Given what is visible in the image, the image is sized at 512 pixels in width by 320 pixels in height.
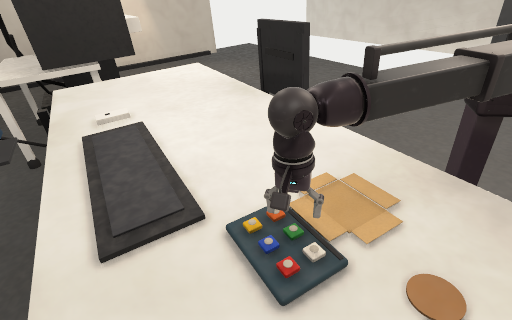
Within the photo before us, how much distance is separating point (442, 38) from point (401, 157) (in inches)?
23.92

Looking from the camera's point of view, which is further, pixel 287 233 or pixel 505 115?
pixel 505 115

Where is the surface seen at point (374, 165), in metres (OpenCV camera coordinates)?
(0.394, 0.018, 0.960)

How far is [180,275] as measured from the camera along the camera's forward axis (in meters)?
0.646

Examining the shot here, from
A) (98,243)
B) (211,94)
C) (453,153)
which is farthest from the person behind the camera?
(211,94)

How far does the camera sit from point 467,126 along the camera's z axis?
41.88 inches

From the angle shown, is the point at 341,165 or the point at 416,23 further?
the point at 416,23

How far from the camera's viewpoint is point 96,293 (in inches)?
24.51

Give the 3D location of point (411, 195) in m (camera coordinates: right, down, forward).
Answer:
(0.440, 0.100, 0.817)

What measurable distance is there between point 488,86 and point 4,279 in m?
2.281

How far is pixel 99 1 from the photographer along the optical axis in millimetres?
2487

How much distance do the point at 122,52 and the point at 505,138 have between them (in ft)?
11.631

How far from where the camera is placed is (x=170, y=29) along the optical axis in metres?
6.253

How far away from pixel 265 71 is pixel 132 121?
3.120 feet

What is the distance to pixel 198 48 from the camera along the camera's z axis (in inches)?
264.63

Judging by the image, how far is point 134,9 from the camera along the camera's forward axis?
5.770 metres

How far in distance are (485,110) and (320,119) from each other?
2.786 feet

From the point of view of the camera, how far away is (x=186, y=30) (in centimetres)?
642.7

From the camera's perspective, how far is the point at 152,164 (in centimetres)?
102.6

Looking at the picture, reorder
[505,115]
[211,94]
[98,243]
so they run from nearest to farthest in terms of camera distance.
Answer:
[98,243] < [505,115] < [211,94]

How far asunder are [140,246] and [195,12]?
670.3 cm

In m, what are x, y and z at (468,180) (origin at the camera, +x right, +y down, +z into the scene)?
(0.825, 0.080, 1.122)

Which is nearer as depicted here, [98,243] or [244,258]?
[244,258]
